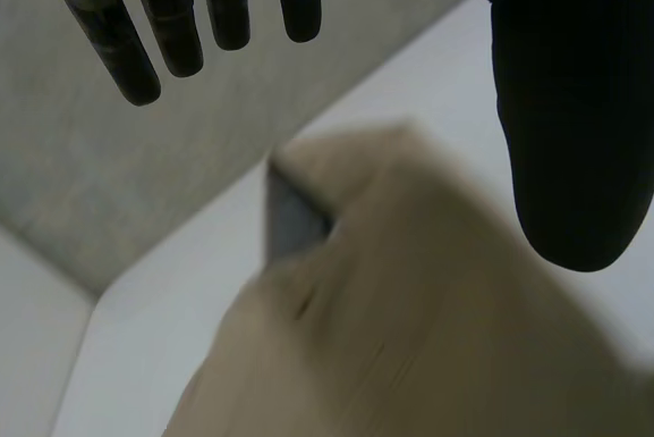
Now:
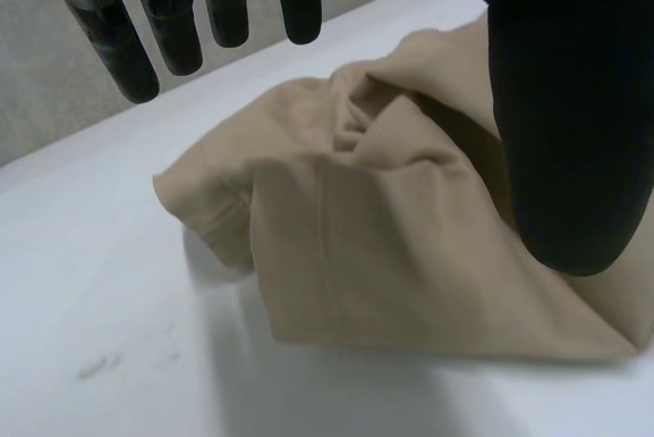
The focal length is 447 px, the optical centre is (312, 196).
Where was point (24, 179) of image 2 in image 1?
[141, 299]
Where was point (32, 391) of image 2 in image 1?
out of view
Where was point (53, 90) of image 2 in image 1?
[148, 186]
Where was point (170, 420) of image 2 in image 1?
out of view
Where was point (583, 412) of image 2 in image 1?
out of view
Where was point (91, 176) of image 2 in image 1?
[217, 293]
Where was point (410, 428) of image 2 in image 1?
out of view
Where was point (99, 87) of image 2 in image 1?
[194, 171]
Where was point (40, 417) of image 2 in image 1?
out of view
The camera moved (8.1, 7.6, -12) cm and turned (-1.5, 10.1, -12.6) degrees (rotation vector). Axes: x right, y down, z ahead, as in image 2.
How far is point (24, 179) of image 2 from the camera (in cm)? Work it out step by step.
Same point in image 1: (141, 299)
Lens distortion: small
Without the rotation = (141, 299) rotated by (1.5, -10.1, 12.6) degrees = (25, 244)
Disparity in y = 244 - 179 = 65 px
Pixels from centre = 244 - 196 = 48 px
Depth = (focal length * move down - pixels from centre * move ahead) / disparity = (447 * 7.6 - 48 * (-12)) / 65 = (3397.2 - (-576)) / 65 = 3973.2 / 65 = 61.1 cm
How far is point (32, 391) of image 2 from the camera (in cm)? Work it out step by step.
Same point in image 1: out of view, so can't triangulate
Estimated depth ~ 25.5 cm
